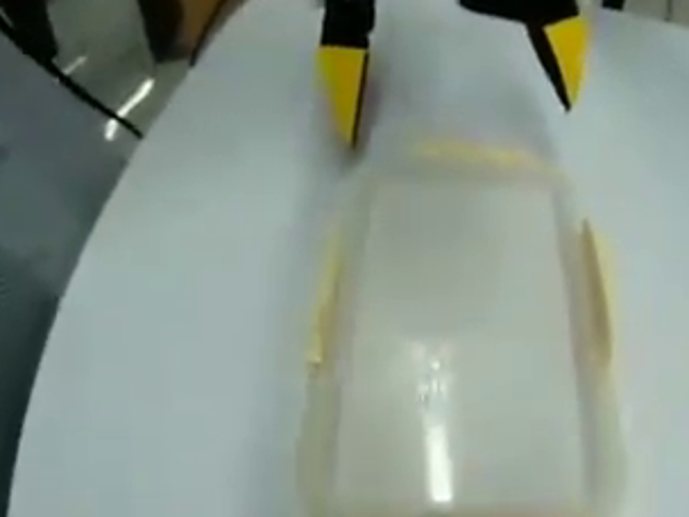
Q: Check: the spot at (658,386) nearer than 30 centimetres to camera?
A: Yes.
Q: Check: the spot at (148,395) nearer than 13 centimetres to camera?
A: No.
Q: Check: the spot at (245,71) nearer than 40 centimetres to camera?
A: Yes.
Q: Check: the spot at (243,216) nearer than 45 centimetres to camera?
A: Yes.
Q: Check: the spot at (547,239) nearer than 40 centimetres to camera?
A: Yes.
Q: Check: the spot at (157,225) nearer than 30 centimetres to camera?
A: Yes.
